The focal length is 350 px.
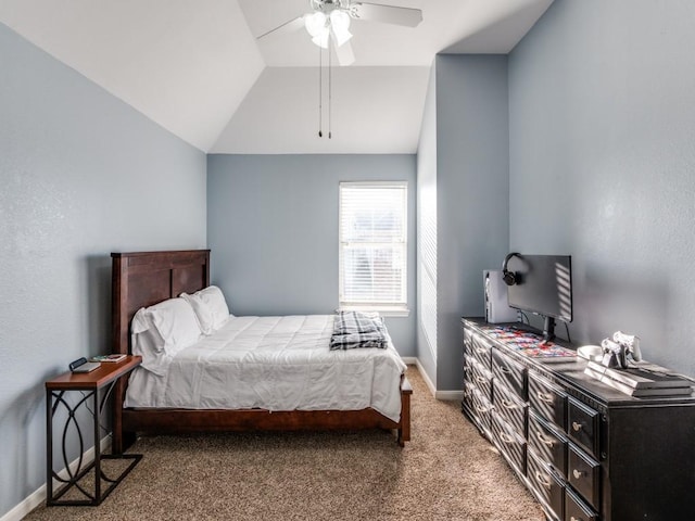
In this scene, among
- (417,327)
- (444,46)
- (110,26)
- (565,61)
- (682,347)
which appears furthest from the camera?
(417,327)

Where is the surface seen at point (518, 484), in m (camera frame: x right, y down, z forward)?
(1.02, 1.34, 2.12)

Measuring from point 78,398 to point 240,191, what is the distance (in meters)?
2.73

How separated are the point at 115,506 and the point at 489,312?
2.78 meters

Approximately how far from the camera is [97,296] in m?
2.44

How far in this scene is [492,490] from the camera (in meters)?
2.08

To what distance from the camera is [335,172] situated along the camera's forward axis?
14.3 feet

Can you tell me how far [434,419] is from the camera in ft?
9.53

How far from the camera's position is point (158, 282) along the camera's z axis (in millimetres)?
3037

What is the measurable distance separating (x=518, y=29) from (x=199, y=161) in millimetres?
3423

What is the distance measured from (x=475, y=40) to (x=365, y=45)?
0.95m

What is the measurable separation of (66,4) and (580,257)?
3.35 m

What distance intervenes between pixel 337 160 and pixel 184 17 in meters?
2.20

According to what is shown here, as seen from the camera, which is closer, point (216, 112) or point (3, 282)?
point (3, 282)

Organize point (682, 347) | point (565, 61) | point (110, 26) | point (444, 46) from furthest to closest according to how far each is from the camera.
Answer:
1. point (444, 46)
2. point (565, 61)
3. point (110, 26)
4. point (682, 347)

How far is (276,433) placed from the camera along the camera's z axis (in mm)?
2693

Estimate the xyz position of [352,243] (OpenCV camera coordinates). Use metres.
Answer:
(0.06, -0.21, 4.44)

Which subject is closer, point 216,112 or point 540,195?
point 540,195

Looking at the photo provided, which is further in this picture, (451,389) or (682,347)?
(451,389)

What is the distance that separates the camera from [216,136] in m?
4.07

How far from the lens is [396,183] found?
4.36 meters

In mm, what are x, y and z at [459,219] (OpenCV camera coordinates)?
(1039, -377, 3275)

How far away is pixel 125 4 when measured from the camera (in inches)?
82.2
